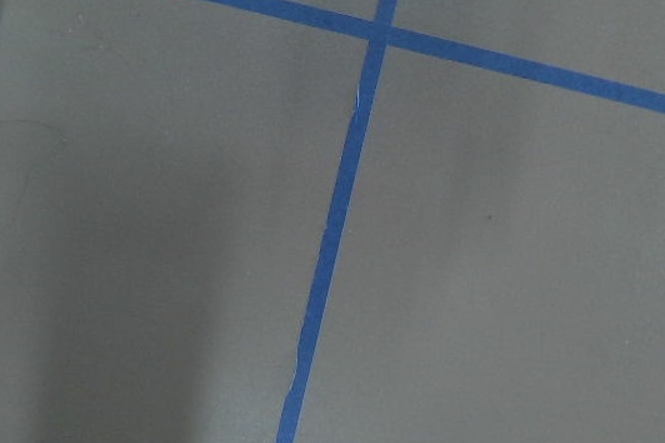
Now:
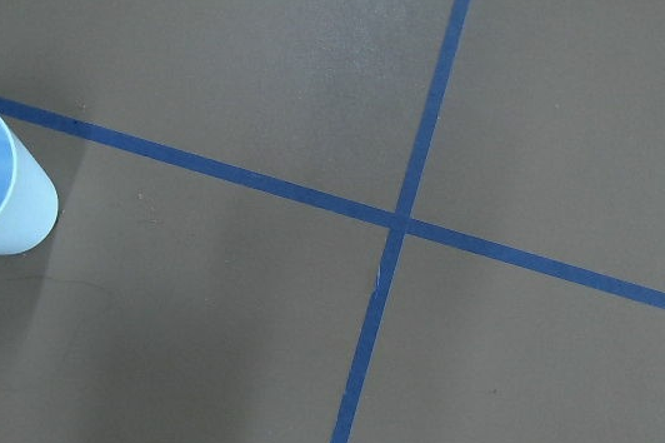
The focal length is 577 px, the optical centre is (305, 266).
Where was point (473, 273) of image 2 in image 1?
[464, 87]
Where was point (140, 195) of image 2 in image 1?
[81, 17]
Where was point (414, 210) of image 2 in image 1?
[396, 17]
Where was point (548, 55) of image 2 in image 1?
out of view
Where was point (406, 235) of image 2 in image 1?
[388, 47]
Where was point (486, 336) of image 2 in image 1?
[480, 157]
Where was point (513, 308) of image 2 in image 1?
[510, 125]
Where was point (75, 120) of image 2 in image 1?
out of view
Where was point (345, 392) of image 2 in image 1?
[327, 226]
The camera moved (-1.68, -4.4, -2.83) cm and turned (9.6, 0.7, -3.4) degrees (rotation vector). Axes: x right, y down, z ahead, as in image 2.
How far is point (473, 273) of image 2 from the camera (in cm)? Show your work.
In image 1: (464, 87)
Lens distortion: small
Corrected for the turn = (464, 87) rotated by (-9.6, -0.7, 3.4) degrees = (458, 198)
Parallax in y = 198 - 273 = -75 px
Pixels from centre = 198 - 266 = -68 px
Depth = (focal length × move down - pixels from centre × move ahead) / parallax = (577 × (-4.4) - (-68) × (-2.83)) / (-75) = (-2538.8 - 192.44) / (-75) = -2731.24 / (-75) = 36.4 cm
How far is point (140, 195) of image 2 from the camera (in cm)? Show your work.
In image 1: (81, 17)
Lens distortion: small
Corrected for the turn = (81, 17) rotated by (-9.6, -0.7, 3.4) degrees = (97, 112)
Parallax in y = 112 - 195 = -83 px
Pixels from centre = 112 - 266 = -154 px
Depth = (focal length × move down - pixels from centre × move ahead) / parallax = (577 × (-4.4) - (-154) × (-2.83)) / (-83) = (-2538.8 - 435.82) / (-83) = -2974.62 / (-83) = 35.8 cm
